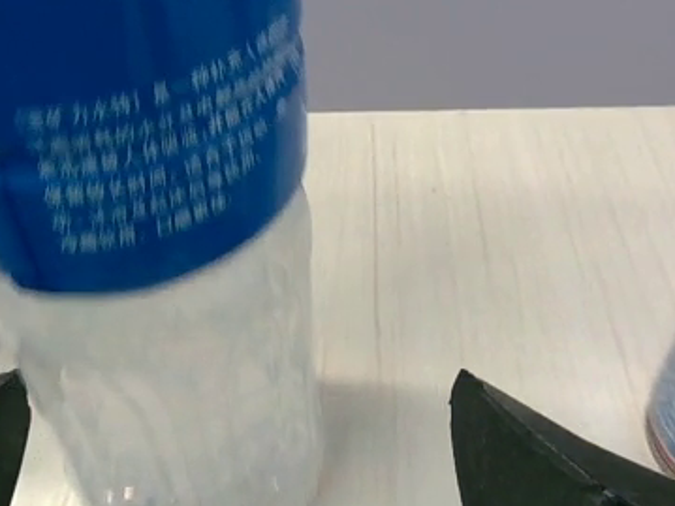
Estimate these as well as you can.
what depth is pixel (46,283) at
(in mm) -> approx. 98 millimeters
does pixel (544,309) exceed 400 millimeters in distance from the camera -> no
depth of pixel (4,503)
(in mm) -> approx. 130 millimeters
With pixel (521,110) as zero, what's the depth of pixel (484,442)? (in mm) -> approx. -164 millimeters
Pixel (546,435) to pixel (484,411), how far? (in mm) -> approx. 20 millimeters
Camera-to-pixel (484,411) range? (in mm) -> approx. 130 millimeters
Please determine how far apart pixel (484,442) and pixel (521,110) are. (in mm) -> approx. 191 millimeters
